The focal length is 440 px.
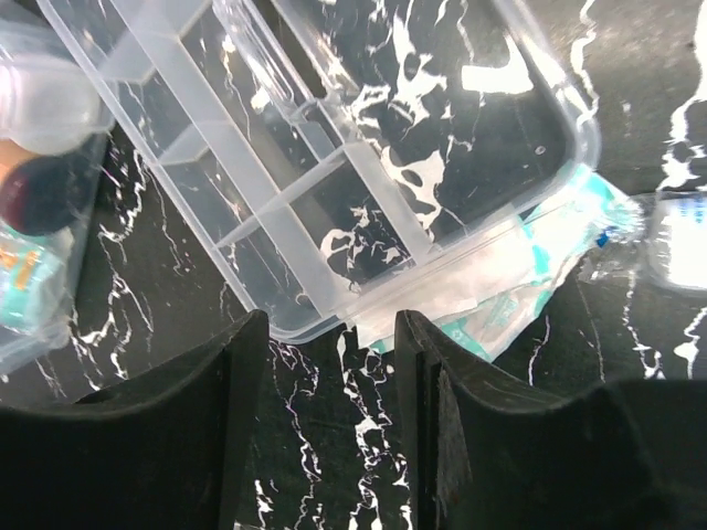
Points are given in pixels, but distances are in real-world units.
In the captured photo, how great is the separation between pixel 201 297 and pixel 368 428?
0.384ft

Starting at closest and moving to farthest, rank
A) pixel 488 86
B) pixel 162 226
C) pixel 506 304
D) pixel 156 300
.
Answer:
1. pixel 488 86
2. pixel 506 304
3. pixel 162 226
4. pixel 156 300

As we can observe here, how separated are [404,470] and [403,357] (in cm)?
12.9

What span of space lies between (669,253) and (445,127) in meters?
0.095

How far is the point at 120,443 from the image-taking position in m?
0.052

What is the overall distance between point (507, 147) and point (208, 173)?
0.139m

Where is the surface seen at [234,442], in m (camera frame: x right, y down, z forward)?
(-0.030, 0.043, 0.107)

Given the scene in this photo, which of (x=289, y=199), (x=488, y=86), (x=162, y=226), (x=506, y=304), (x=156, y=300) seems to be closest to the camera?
(x=488, y=86)

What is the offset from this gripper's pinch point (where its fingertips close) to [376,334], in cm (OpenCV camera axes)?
(1.8, 1.4, 5.6)

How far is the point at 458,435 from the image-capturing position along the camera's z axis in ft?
0.242

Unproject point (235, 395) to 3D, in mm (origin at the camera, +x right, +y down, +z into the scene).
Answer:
(-29, 31, 108)

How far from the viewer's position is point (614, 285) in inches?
6.59

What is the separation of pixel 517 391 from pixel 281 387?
188 millimetres

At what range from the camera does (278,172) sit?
0.661 ft

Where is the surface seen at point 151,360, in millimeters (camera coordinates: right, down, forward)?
(-129, 58, 276)

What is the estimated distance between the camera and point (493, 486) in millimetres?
61

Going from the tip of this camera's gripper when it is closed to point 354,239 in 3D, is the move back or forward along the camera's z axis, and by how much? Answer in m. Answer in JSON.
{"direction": "forward", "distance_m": 0.050}

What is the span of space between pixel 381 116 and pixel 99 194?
0.563 feet

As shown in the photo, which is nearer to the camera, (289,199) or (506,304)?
(506,304)

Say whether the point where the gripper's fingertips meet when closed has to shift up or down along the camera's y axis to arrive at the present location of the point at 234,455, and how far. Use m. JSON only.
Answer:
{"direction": "down", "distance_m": 0.029}

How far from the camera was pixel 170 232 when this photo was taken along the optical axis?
236 mm

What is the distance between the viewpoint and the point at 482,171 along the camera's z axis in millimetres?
171

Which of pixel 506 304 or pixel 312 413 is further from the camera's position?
pixel 312 413

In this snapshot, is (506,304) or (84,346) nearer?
(506,304)

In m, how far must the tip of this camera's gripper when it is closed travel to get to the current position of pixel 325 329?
0.074

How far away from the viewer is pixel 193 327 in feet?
0.831

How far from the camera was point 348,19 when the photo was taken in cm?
16.9
